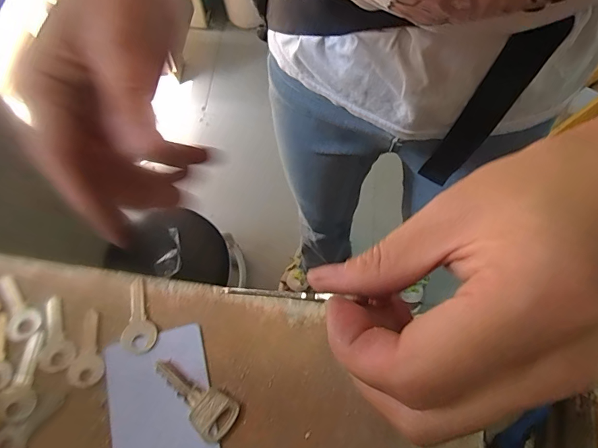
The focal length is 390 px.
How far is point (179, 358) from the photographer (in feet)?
0.73

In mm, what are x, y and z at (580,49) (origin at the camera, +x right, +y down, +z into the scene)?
(219, -136, 304)

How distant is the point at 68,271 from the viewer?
244 mm

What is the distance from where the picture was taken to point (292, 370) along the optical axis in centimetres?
22.3

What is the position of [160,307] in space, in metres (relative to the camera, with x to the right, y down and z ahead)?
(-0.083, 0.050, 0.235)

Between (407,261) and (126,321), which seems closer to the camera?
(407,261)

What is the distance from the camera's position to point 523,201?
0.344 feet

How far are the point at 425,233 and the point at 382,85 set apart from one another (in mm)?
253

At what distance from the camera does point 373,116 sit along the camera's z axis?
389 millimetres

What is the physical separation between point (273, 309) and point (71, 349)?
11.6cm

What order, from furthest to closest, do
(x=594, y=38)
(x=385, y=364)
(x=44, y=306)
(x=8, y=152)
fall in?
(x=8, y=152) → (x=594, y=38) → (x=44, y=306) → (x=385, y=364)

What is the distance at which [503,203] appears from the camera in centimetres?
10.9

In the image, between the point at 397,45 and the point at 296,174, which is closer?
the point at 397,45

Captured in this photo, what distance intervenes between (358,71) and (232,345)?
0.814ft

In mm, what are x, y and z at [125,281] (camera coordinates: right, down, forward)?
(-106, 35, 241)

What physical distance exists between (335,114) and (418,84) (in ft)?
0.43

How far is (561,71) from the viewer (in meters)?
0.32

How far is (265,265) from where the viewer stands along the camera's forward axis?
43.80 inches

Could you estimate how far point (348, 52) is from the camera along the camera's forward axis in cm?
33.1

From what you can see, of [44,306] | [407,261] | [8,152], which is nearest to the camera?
[407,261]

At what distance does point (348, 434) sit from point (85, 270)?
0.601 ft

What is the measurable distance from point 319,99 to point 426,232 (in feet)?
1.10

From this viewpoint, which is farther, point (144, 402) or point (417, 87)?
point (417, 87)
